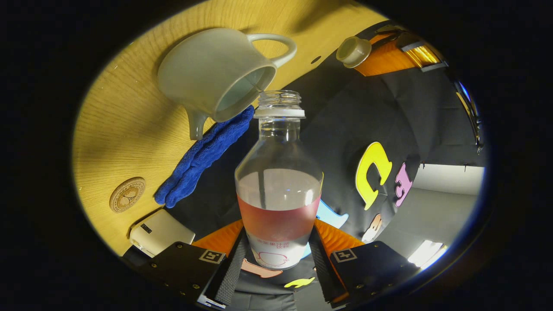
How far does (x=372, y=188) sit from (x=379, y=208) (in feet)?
0.787

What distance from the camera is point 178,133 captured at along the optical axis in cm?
18.9

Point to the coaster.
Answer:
[126,195]

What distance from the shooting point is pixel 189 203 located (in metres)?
0.396

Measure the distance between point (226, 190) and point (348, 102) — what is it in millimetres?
650

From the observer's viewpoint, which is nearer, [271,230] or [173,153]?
[271,230]

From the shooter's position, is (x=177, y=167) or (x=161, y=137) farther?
(x=177, y=167)

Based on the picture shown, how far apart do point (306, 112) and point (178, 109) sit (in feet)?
1.406

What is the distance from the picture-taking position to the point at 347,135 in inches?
19.90

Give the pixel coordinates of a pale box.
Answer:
(160, 232)

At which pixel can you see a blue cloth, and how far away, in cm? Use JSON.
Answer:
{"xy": [203, 159], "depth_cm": 30.0}

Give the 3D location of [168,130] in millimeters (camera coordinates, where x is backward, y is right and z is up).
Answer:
(-154, -164, 50)

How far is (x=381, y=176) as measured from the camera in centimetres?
55.2

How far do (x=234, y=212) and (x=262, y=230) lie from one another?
0.410 meters

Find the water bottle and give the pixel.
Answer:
(278, 181)

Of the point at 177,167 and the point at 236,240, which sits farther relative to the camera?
the point at 177,167

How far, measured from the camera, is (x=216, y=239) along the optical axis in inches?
3.21

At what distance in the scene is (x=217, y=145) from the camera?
1.012 ft

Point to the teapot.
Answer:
(203, 71)

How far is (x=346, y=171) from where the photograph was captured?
20.02 inches

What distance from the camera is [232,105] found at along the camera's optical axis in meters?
0.112

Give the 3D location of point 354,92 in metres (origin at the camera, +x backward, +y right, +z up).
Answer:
(-0.490, 0.360, 0.352)
